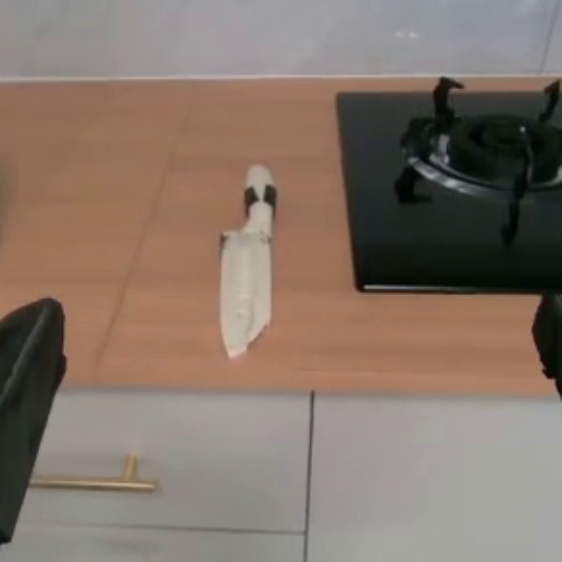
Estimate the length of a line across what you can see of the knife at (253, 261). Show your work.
Actual size ≈ 4.0 cm
Endpoints: (223, 260), (271, 262)
Apparent size = √((271 - 223)² + (262 - 260)²) = 48 px
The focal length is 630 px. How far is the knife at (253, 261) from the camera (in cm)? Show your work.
Distance from the camera = focal length · actual size / apparent size = 630 · 4.0 / 48 = 52.5 cm
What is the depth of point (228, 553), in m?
0.647
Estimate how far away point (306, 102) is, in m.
0.799
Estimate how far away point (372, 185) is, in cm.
62.1
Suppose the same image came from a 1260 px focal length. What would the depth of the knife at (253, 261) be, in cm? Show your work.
Distance from the camera = focal length · actual size / apparent size = 1260 · 4.0 / 48 = 105.0 cm
